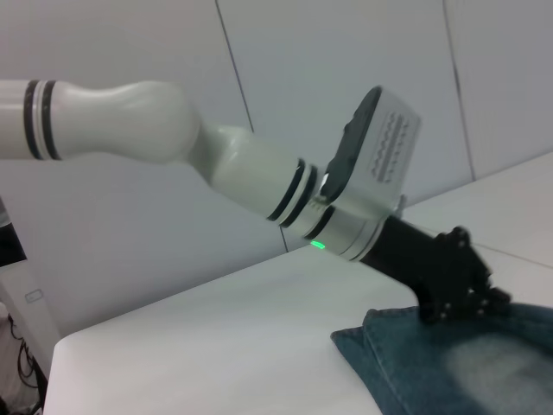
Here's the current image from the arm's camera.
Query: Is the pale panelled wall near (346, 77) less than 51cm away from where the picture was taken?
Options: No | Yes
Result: No
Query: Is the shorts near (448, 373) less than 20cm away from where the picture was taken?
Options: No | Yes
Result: No
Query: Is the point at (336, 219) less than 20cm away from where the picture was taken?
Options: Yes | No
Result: No
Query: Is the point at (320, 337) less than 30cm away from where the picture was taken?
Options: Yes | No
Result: No
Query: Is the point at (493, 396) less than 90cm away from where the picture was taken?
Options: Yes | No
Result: Yes
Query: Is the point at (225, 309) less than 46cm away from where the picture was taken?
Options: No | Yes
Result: No
